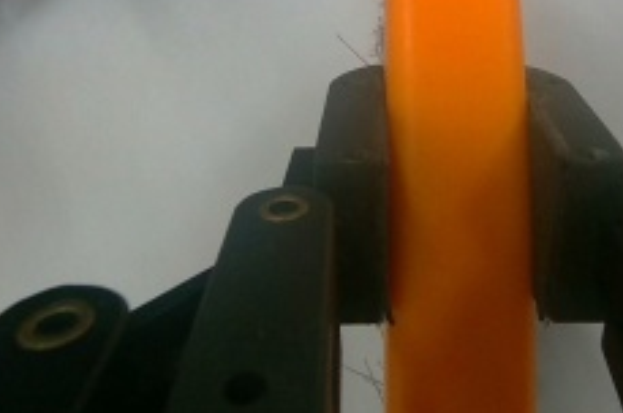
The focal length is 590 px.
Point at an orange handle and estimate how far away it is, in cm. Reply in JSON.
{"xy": [461, 338], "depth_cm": 8.8}
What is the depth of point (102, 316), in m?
0.060
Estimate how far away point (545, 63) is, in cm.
18.7
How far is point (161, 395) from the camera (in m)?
0.063
